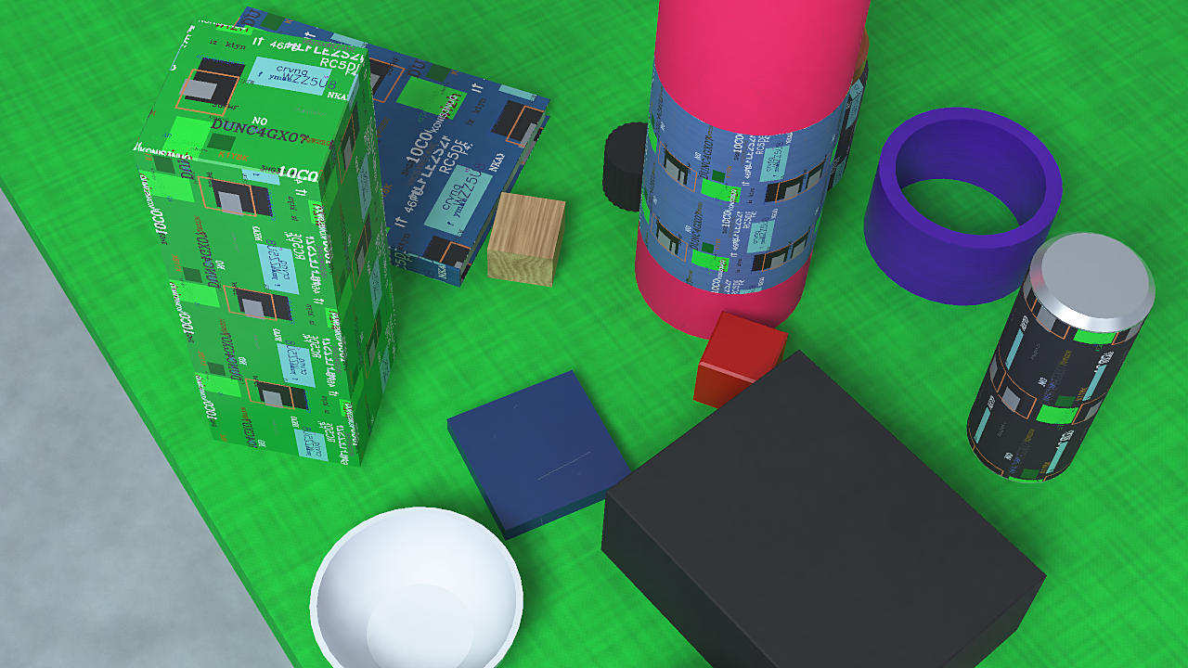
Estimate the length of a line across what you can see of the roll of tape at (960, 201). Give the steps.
Real size ≈ 10.4 cm
Edge pixels: (922, 297), (996, 114)
Size in pixels = √((996 - 922)² + (297 - 114)²) = 197 px
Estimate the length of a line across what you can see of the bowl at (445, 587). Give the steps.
Real size ≈ 8.9 cm
Edge pixels: (312, 587), (521, 587)
Size in pixels = 521 - 312 = 209 px
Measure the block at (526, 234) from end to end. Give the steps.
Real size ≈ 4.4 cm
Edge pixels: (519, 281), (532, 196)
Size in pixels = √((532 - 519)² + (281 - 196)²) = 86 px
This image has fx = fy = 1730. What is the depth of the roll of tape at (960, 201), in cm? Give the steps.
Distance from the camera = focal length · real size / size in pixels = 1730 · 10.4 / 197 = 91.3 cm
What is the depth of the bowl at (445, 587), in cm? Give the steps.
Distance from the camera = focal length · real size / size in pixels = 1730 · 8.9 / 209 = 73.7 cm
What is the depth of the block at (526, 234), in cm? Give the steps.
Distance from the camera = focal length · real size / size in pixels = 1730 · 4.4 / 86 = 88.5 cm
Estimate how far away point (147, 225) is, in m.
0.894
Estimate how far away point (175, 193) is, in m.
0.667
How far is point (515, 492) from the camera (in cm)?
80.1
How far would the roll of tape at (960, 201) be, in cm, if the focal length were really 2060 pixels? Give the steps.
Distance from the camera = focal length · real size / size in pixels = 2060 · 10.4 / 197 = 108.8 cm
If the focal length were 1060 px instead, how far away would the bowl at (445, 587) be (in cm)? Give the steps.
Distance from the camera = focal length · real size / size in pixels = 1060 · 8.9 / 209 = 45.1 cm
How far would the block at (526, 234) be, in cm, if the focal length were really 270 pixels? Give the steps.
Distance from the camera = focal length · real size / size in pixels = 270 · 4.4 / 86 = 13.8 cm
